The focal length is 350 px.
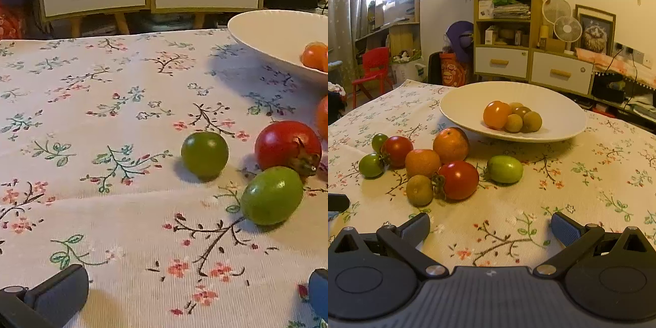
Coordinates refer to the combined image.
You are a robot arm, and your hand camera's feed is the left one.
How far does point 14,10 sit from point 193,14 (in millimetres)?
688

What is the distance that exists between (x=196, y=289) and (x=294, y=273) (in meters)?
0.05

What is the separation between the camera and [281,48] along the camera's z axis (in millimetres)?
334

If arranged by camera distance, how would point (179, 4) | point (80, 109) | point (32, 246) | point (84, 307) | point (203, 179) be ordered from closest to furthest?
point (84, 307) → point (32, 246) → point (203, 179) → point (80, 109) → point (179, 4)

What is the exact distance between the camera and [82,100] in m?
0.29

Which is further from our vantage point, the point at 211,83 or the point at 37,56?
the point at 37,56

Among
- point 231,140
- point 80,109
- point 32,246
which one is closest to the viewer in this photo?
point 32,246

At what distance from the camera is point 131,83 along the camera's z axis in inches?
12.08

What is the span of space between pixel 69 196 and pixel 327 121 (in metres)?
0.17

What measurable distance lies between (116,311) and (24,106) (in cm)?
21.6

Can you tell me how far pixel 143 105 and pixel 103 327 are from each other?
0.595 feet

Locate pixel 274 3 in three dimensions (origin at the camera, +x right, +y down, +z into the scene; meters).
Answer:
(0.380, -0.583, 1.090)

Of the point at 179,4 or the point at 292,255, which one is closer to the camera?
the point at 292,255

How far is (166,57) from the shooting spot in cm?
34.6

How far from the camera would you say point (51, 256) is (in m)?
0.17

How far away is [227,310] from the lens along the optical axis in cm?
13.7

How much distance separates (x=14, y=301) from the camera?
8.2cm

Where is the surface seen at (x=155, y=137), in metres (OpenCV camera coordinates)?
(-0.006, -0.018, 0.240)

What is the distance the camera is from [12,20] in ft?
3.84

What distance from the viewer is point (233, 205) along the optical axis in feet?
0.61

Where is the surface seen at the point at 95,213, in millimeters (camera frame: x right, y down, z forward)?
(-38, 27, 186)

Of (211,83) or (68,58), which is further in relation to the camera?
(68,58)

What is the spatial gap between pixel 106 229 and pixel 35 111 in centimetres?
15.4
